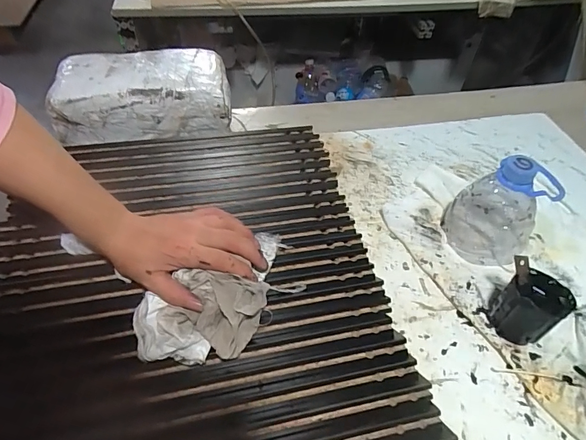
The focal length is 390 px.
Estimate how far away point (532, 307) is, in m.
0.379
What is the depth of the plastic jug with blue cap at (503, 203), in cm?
46.1
